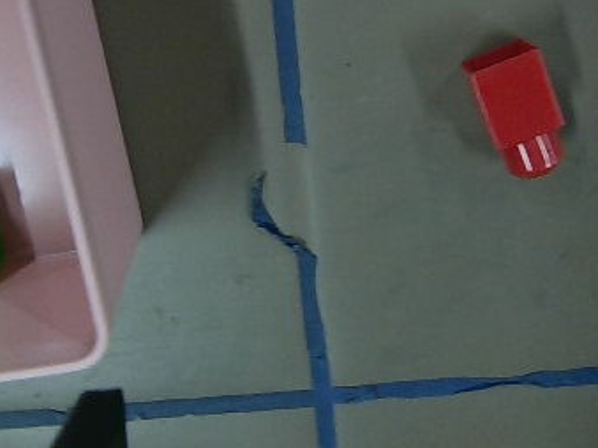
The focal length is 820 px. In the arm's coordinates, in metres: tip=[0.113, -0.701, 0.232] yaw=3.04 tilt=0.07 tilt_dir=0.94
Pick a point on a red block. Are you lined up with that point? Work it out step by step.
Red block: pixel (524, 119)
Going straight down, the gripper lands at: (354, 158)
Gap right in the image ≈ 0.073 m
Gap up in the image ≈ 0.024 m
Image right, in the arm's axes = (cos(yaw), sin(yaw)) = (cos(3.04), sin(3.04)) = (-0.995, 0.101)
Image up, in the arm's axes = (-sin(yaw), cos(yaw)) = (-0.101, -0.995)
Move = gap right × image right + gap up × image up = 0.073 × (-0.995, 0.101) + 0.024 × (-0.101, -0.995) = (-0.075, -0.017) m
New position = tip + move = (0.113, -0.701) + (-0.075, -0.017) = (0.038, -0.718) m
Distance to move = √((-0.075)² + (-0.017)²) = 0.077 m
Lined up (within 0.02 m)? 0.077 ≥ 0.02, so no
